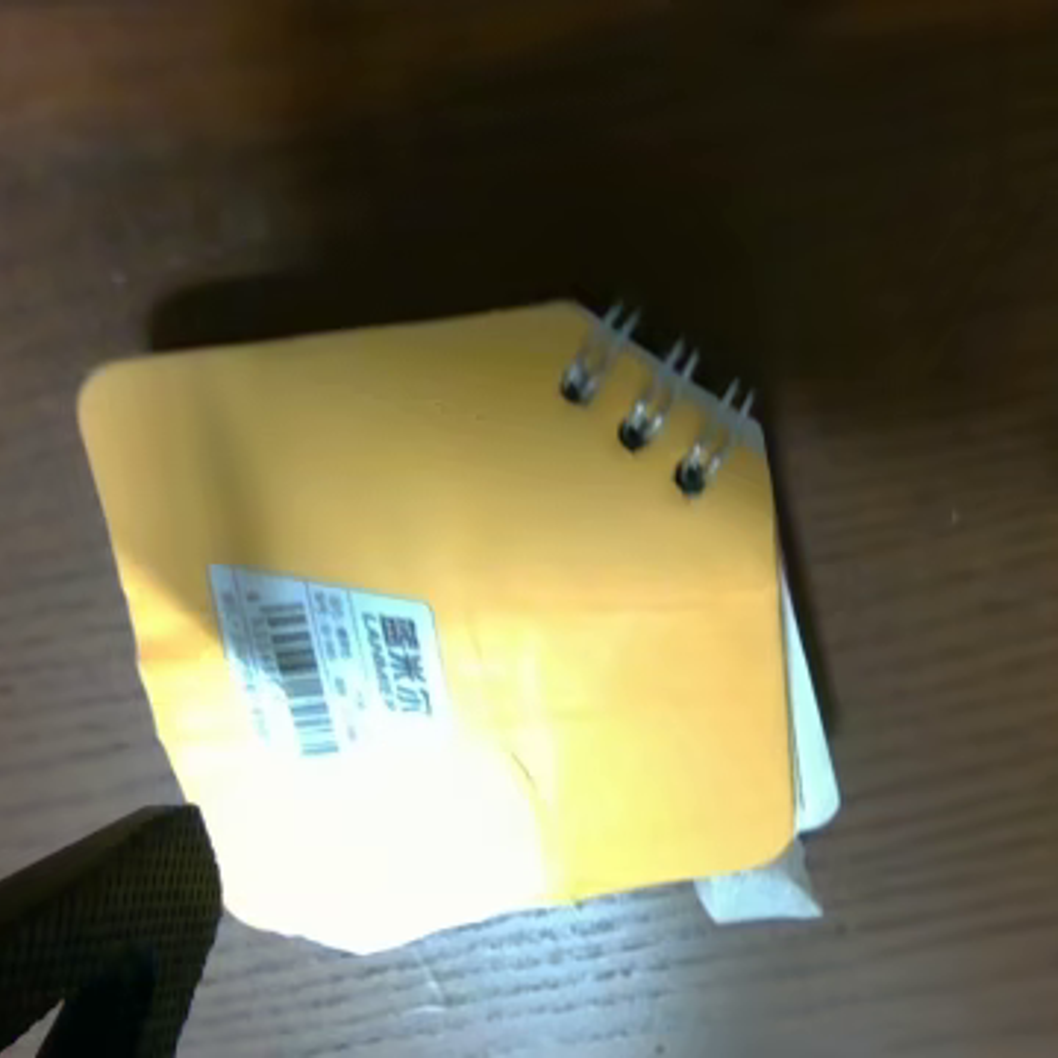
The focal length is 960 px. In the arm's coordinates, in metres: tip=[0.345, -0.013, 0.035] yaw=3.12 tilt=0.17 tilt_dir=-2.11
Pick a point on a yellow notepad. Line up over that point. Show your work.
Yellow notepad: at (456, 621)
Going straight down, the gripper lands at: (642, 737)
Error right in the picture ≈ -0.022 m
Error up in the picture ≈ 0.017 m
Picture right, in the arm's axes = (cos(yaw), sin(yaw)) = (cos(3.12), sin(3.12)) = (-1.000, 0.022)
Picture up, in the arm's axes = (-sin(yaw), cos(yaw)) = (-0.022, -1.000)
Move = error right * picture right + error up * picture up = -0.022 * (-1.000, 0.022) + 0.017 * (-0.022, -1.000) = (0.022, -0.017) m
Target = tip + move = (0.345, -0.013) + (0.022, -0.017) = (0.367, -0.030) m
Distance to move = sqrt(0.022^2 + (-0.017)^2) = 0.028 m
Lined up before the move (within 0.02 m)? 0.028 >= 0.02, so no
